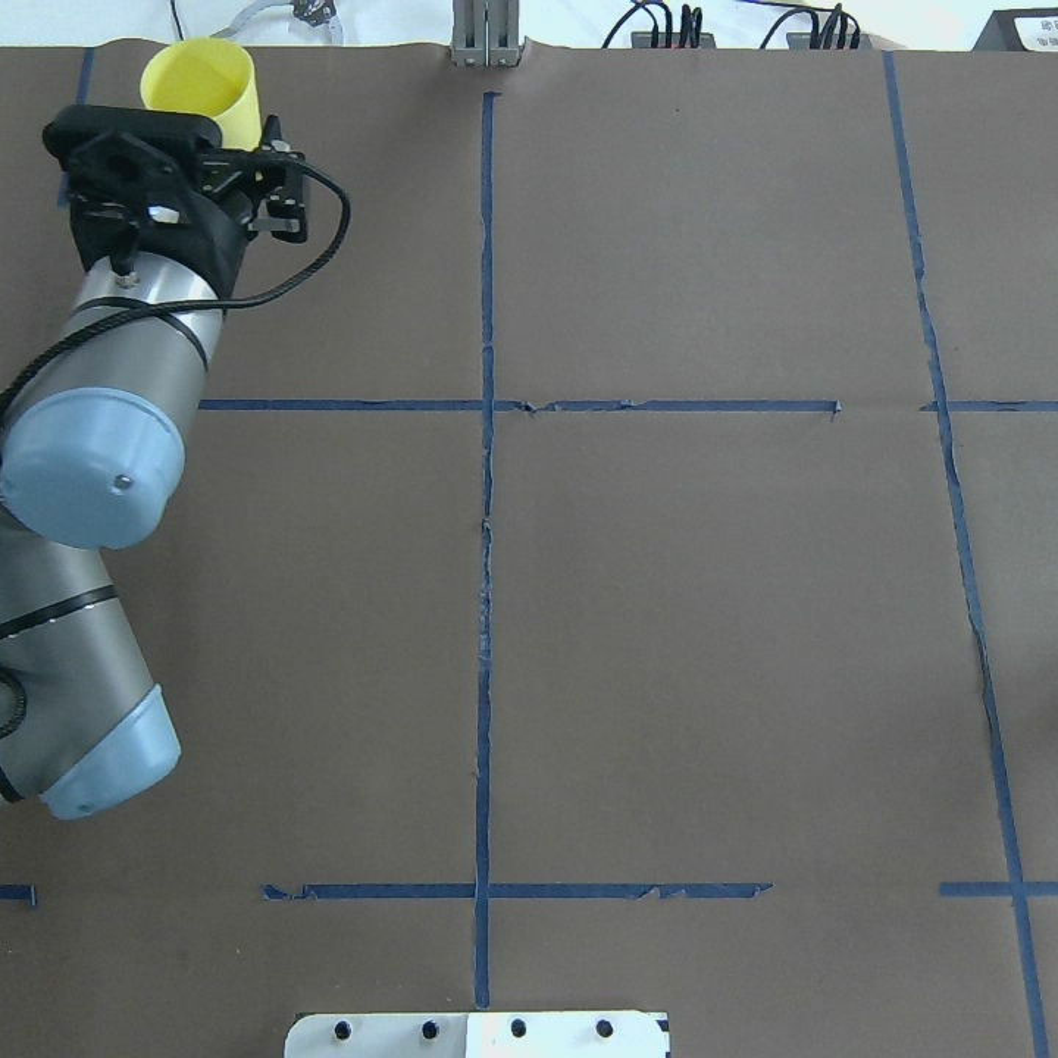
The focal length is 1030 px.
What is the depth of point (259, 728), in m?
0.797
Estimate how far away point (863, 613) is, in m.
0.832
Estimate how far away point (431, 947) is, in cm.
74.0
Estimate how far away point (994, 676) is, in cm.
81.7
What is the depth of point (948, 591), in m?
0.842
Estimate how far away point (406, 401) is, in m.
0.900
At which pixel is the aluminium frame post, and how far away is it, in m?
(485, 33), 0.992 m
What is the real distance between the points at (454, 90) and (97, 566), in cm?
66.2
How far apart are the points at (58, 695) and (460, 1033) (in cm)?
36.6
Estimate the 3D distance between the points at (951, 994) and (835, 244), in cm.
64.0
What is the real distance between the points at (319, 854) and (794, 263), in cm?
65.8
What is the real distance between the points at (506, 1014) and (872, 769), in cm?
32.9
